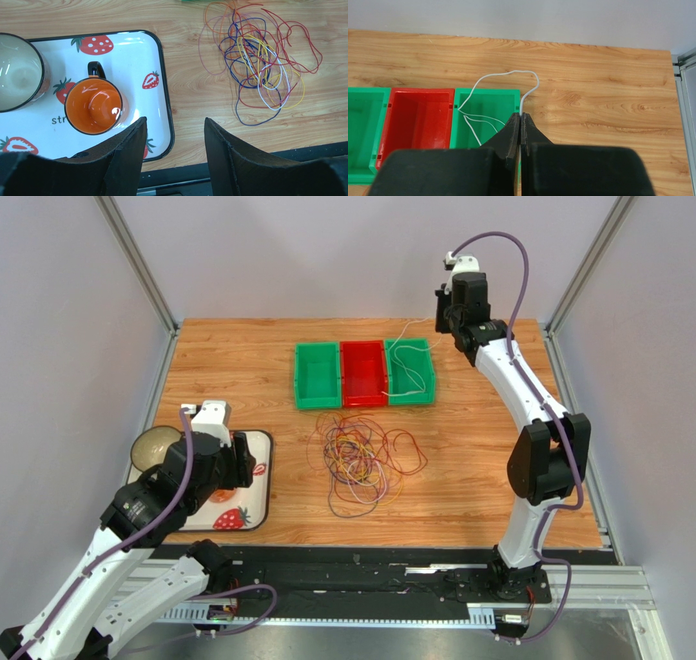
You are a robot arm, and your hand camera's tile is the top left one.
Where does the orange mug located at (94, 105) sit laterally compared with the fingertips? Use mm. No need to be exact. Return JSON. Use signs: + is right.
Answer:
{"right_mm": -162}
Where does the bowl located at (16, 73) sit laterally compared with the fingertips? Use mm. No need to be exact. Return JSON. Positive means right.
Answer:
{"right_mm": -303}
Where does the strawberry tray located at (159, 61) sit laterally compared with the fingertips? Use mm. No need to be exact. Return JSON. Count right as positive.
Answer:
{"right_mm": -37}
